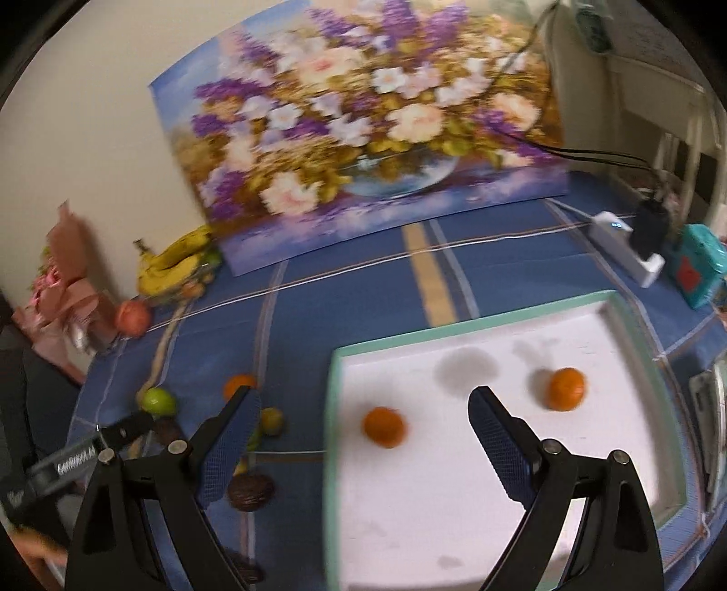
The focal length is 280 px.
Input: What's the distance from my viewpoint to the spot at pixel (588,216)? Report lengths in millimetres.
Output: 284 mm
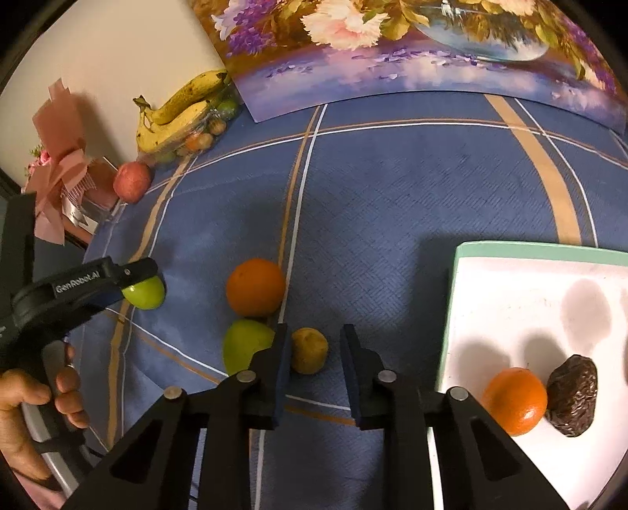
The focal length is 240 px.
Input: What's the distance from my viewpoint to the spot at pixel (494,310)? Report lengths in millimetres.
Output: 104 mm
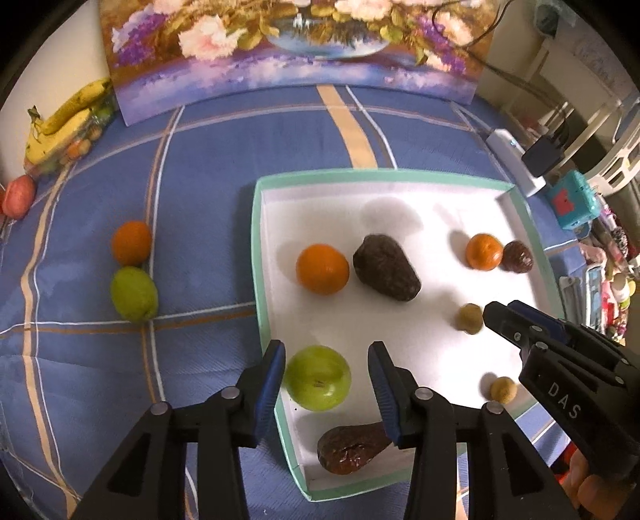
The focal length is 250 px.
Input: What's the distance from my viewpoint to the spot at pixel (418,223)? Report lengths in millimetres.
Output: 207 mm
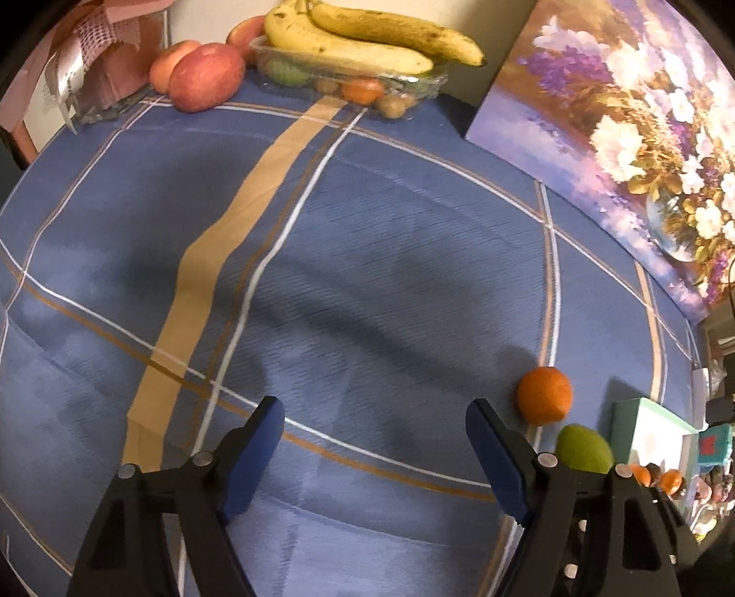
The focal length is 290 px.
Input: What's the distance from my viewpoint to the spot at pixel (435,306)? Report lengths in millimetres.
Output: 170 mm
